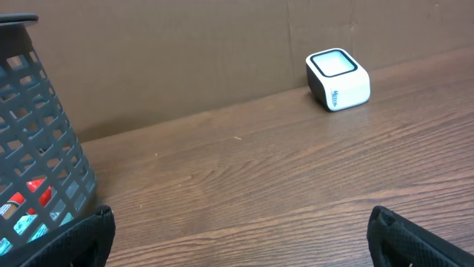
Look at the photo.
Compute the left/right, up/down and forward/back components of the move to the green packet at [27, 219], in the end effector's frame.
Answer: left 8.7 inches / down 4.6 inches / forward 4.5 inches
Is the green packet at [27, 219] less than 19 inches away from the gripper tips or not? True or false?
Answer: true
